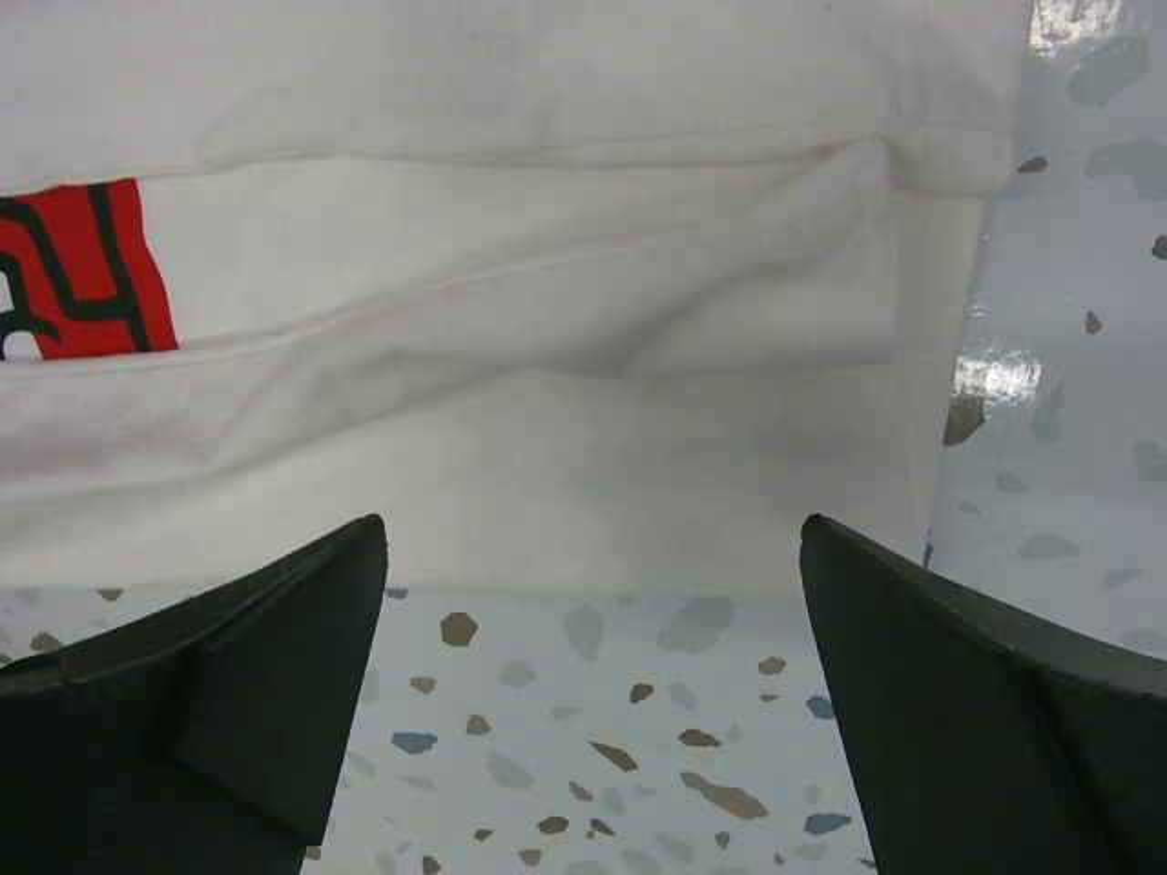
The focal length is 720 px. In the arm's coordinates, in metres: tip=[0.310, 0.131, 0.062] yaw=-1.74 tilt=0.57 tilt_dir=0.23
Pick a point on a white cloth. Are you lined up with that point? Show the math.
White cloth: at (597, 378)
Where the gripper would land: (639, 448)
Gap right in the image ≈ -0.012 m
Gap up in the image ≈ 0.019 m
Image right, in the arm's axes = (cos(yaw), sin(yaw)) = (cos(-1.74), sin(-1.74)) = (-0.168, -0.986)
Image up, in the arm's axes = (-sin(yaw), cos(yaw)) = (0.986, -0.168)
Move = gap right * image right + gap up * image up = -0.012 * (-0.168, -0.986) + 0.019 * (0.986, -0.168) = (0.021, 0.009) m
New position = tip + move = (0.310, 0.131) + (0.021, 0.009) = (0.331, 0.140) m
Length of the move = sqrt(0.021^2 + 0.009^2) = 0.023 m
Lined up (within 0.02 m)? 0.023 >= 0.02, so no
